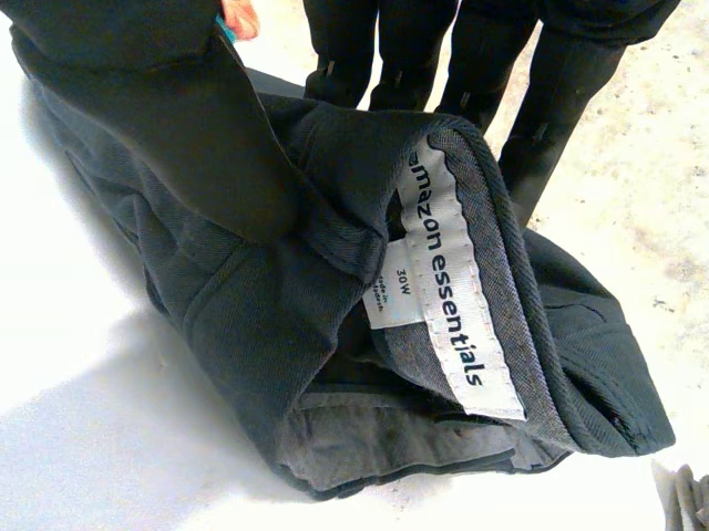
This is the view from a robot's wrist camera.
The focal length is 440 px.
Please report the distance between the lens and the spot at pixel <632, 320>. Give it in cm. 63.3 cm
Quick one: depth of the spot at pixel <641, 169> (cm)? 60.1 cm
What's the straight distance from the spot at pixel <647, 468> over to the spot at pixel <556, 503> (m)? 0.206 m
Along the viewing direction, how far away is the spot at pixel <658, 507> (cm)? 35.2 cm
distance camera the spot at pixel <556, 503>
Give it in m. 0.263 m
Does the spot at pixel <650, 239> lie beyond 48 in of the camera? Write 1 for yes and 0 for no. 0
